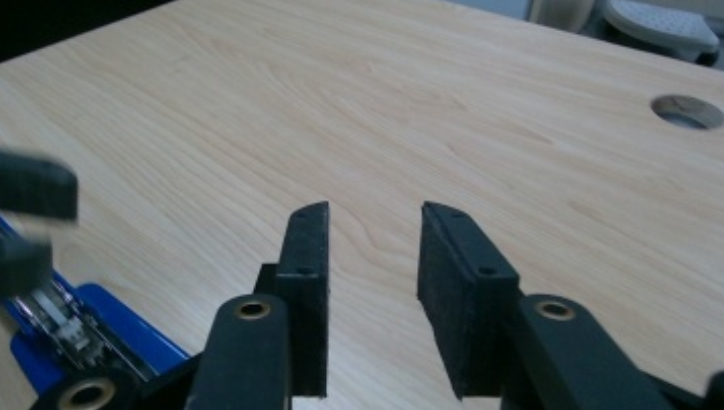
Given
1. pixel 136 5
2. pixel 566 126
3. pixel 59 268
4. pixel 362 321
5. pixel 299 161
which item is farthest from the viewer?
pixel 136 5

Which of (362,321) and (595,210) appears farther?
(595,210)

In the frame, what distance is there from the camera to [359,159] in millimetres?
316

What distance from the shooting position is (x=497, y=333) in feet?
0.24

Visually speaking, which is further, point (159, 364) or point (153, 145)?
point (153, 145)

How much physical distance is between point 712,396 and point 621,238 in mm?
226

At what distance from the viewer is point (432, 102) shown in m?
0.37

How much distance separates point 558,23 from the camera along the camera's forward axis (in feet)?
5.21

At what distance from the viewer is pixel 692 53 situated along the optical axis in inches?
56.25

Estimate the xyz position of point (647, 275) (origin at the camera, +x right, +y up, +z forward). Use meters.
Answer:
(0.151, -0.037, 0.241)

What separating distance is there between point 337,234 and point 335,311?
2.11 inches

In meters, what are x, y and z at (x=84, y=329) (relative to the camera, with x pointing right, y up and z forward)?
(-0.123, -0.055, 0.187)

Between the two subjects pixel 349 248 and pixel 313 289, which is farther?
pixel 349 248

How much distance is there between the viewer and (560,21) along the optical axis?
1.59 meters

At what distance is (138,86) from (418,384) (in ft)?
1.18

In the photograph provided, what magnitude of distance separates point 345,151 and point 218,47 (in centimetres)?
22.4

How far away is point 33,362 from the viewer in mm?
195

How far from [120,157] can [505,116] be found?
296 millimetres

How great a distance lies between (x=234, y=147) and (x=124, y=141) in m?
0.09

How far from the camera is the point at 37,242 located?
0.392 feet

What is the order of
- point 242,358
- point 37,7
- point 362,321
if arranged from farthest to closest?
point 37,7 → point 362,321 → point 242,358

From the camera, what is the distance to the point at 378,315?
225 mm

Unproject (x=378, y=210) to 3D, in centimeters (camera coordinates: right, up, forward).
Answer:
(1.0, -0.3, 27.9)
